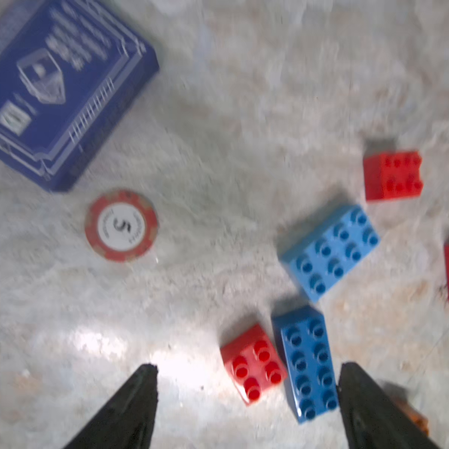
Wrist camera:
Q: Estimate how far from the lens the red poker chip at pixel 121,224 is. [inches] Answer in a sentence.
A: From the lens, the red poker chip at pixel 121,224 is about 6 inches away.
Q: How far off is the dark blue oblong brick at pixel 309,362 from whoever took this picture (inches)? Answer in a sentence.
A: The range from the camera to the dark blue oblong brick at pixel 309,362 is 7 inches.
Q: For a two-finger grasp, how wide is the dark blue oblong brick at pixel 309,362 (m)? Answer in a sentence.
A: Measured across, the dark blue oblong brick at pixel 309,362 comes to 0.03 metres.
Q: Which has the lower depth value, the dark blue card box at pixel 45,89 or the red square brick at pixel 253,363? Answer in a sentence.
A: Comparing the dark blue card box at pixel 45,89 and the red square brick at pixel 253,363, the smaller distance from the camera belongs to the dark blue card box.
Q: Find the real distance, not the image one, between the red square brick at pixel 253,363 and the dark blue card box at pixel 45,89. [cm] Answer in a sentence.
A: Between the red square brick at pixel 253,363 and the dark blue card box at pixel 45,89, the distance is 18 centimetres.
